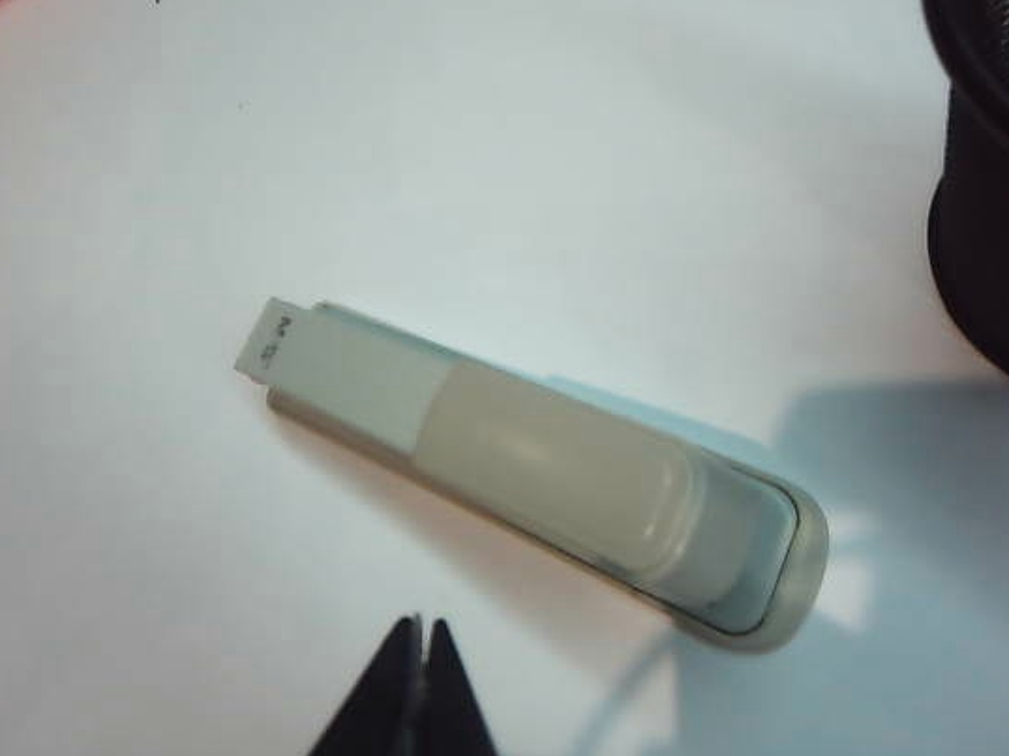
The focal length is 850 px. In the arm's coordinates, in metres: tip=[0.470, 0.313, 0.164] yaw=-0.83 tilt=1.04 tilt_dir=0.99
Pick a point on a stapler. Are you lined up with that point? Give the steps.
Stapler: at (531, 469)
Where the gripper would land, going straight down: (667, 678)
Error right in the image: about -0.011 m
Error up in the image: about 0.035 m
Image right, in the arm's axes = (cos(yaw), sin(yaw)) = (cos(-0.83), sin(-0.83)) = (0.675, -0.738)
Image up, in the arm's axes = (-sin(yaw), cos(yaw)) = (0.738, 0.675)
Move = error right * image right + error up * image up = -0.011 * (0.675, -0.738) + 0.035 * (0.738, 0.675) = (0.018, 0.032) m
Target = tip + move = (0.470, 0.313) + (0.018, 0.032) = (0.488, 0.345) m
Length of the move = sqrt(0.018^2 + 0.032^2) = 0.037 m
Lined up (within 0.02 m)? 0.037 >= 0.02, so no
